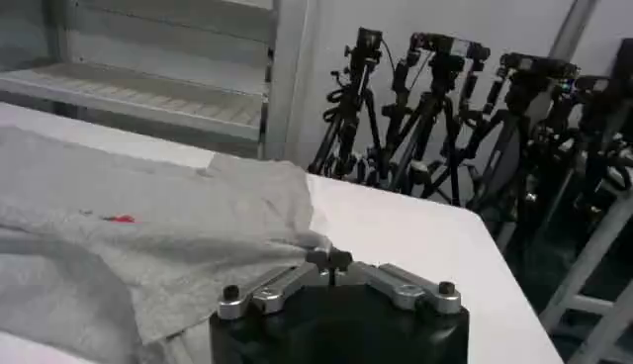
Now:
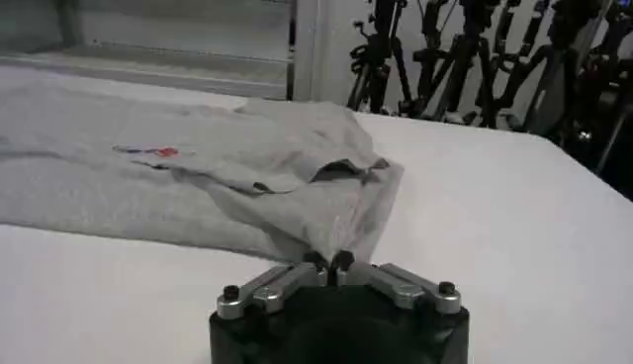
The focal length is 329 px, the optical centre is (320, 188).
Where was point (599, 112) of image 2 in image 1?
[548, 174]
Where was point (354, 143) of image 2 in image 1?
[293, 223]
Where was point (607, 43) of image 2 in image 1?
[552, 118]
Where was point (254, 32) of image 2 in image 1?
[238, 66]
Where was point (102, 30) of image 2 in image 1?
[88, 49]
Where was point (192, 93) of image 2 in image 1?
[162, 144]
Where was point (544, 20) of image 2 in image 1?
[504, 85]
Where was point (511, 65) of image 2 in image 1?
[474, 122]
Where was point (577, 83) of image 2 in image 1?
[525, 150]
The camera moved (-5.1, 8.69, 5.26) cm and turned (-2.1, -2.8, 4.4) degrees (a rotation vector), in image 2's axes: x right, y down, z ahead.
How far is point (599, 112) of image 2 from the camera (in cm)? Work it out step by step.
Same point in image 1: (548, 174)
Lens distortion: small
Without the rotation = (548, 174) rotated by (2.1, 2.8, -4.4) degrees = (571, 142)
Shift in y = 142 − 112 = 30 px
Pixels from centre = 142 − 188 = -46 px
Depth = (focal length × move down − pixels from centre × move ahead) / shift = (329 × 8.69 − (-46) × 5.26) / 30 = (2859.01 − (-241.96)) / 30 = 3100.97 / 30 = 103.4 cm
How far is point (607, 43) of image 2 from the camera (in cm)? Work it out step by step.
Same point in image 1: (552, 118)
Lens distortion: small
Without the rotation = (552, 118) rotated by (2.1, 2.8, -4.4) degrees = (572, 83)
Shift in y = 83 − 43 = 40 px
Pixels from centre = 83 − 188 = -105 px
Depth = (focal length × move down − pixels from centre × move ahead) / shift = (329 × 8.69 − (-105) × 5.26) / 40 = (2859.01 − (-552.3)) / 40 = 3411.31 / 40 = 85.3 cm
